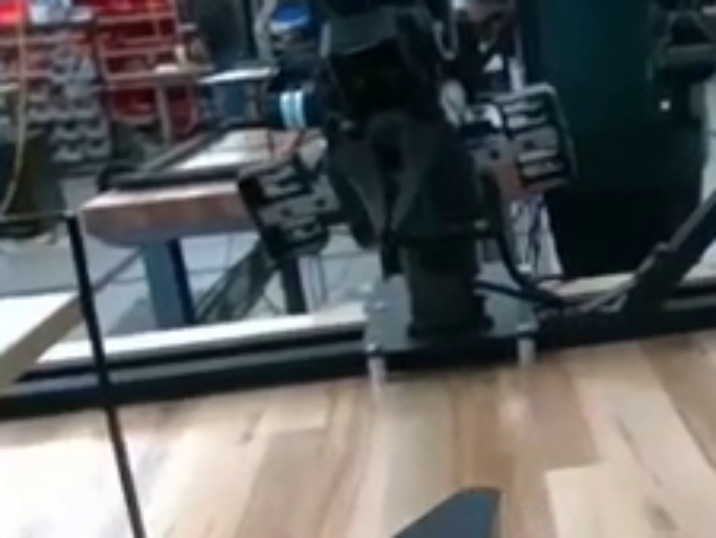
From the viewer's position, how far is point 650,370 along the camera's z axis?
26.60 inches

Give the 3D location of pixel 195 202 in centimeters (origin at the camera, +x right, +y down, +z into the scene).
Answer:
(-24.6, -10.2, 176.3)

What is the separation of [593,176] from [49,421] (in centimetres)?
124.4

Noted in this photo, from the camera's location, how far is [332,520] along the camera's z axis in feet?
1.802

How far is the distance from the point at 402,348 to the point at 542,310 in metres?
0.107

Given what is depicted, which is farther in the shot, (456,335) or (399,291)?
(399,291)

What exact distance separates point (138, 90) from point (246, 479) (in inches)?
180.14

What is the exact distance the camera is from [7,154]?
203.75 inches

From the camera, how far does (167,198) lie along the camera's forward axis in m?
1.786

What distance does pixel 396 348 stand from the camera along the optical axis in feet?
2.456

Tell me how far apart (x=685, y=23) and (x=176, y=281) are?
96.6 cm

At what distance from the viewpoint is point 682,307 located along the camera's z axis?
2.428ft

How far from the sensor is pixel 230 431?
27.68 inches

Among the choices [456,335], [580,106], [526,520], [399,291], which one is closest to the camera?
[526,520]

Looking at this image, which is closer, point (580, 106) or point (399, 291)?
point (399, 291)

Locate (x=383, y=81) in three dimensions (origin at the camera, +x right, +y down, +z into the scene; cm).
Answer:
(1.8, -11.0, 63.5)

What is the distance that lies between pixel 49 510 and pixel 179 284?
125.0 cm

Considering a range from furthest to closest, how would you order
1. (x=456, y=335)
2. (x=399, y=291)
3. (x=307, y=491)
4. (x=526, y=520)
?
(x=399, y=291) → (x=456, y=335) → (x=307, y=491) → (x=526, y=520)

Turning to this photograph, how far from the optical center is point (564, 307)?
76.1 centimetres

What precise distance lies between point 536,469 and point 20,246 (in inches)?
191.08

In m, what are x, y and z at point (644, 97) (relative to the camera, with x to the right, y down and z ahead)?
(0.498, -0.303, 1.775)

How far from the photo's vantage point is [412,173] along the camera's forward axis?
25.13 inches
